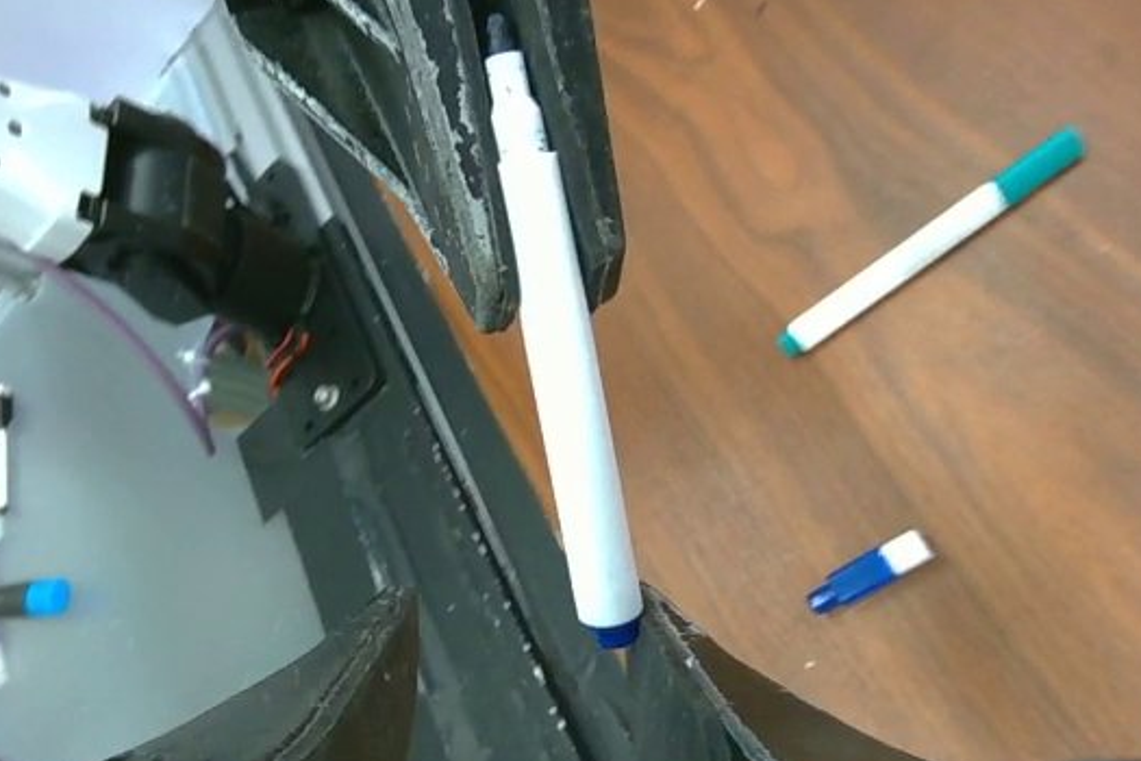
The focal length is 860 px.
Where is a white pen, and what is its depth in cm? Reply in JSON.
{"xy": [555, 312], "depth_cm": 11.2}
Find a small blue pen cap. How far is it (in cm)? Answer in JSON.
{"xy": [46, 599], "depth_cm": 60.4}
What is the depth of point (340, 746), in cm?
8.2
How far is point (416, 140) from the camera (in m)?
0.122
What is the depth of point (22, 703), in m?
0.625
